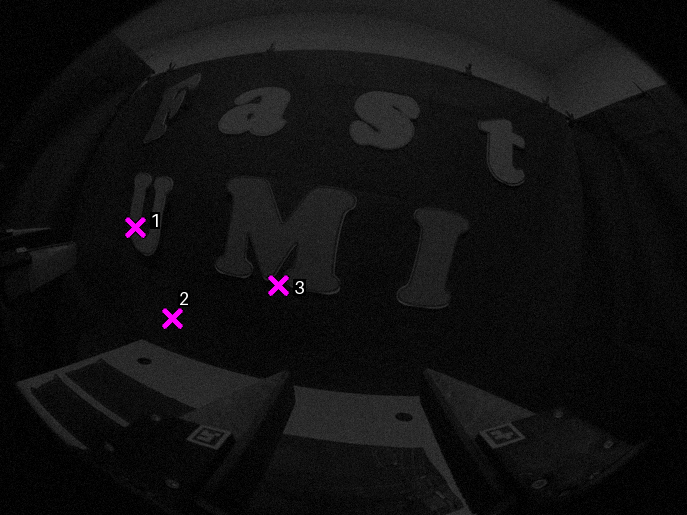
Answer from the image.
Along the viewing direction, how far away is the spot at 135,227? about 0.590 m
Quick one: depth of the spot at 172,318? about 0.618 m
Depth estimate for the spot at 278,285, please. about 0.601 m
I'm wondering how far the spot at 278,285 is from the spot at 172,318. about 0.376 m
